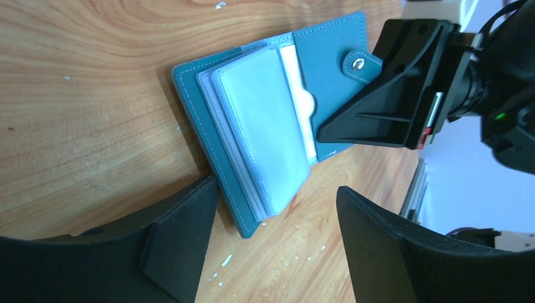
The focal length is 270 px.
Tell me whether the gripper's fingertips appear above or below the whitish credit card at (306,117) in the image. below
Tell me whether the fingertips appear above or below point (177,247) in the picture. above
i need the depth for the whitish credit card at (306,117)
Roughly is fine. 0.21 m
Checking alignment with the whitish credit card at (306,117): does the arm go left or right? right
